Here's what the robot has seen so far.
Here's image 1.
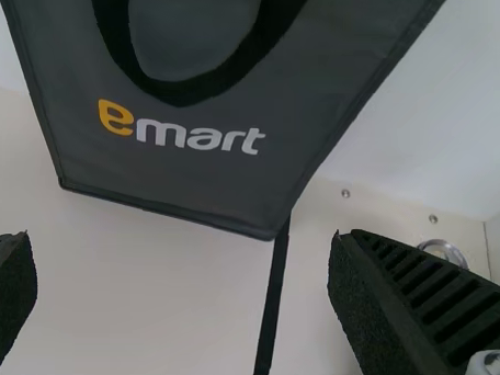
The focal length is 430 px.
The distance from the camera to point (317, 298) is 553 millimeters.
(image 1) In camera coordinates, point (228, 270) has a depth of 542 millimeters.
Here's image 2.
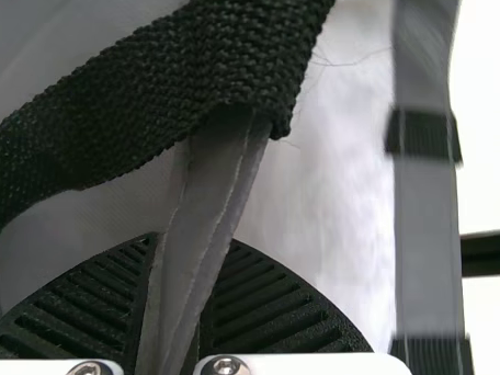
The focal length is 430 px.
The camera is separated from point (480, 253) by 418 millimeters.
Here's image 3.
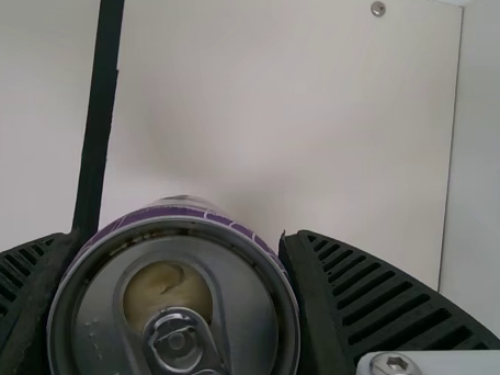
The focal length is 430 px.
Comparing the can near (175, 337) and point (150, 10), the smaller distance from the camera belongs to the can near (175, 337).
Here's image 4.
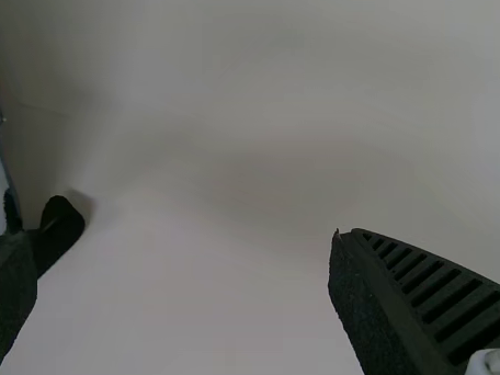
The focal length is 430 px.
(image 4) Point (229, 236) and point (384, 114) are 124 millimeters apart.
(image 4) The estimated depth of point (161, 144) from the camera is 306 millimeters.
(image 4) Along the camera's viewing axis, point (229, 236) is 270 millimeters out.
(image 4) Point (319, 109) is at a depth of 292 millimeters.
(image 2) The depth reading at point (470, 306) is 436 millimeters.
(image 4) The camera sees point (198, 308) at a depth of 256 millimeters.
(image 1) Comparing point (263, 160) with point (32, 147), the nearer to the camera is point (263, 160).
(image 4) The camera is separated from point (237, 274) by 260 millimeters.
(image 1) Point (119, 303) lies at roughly 484 millimeters from the camera.
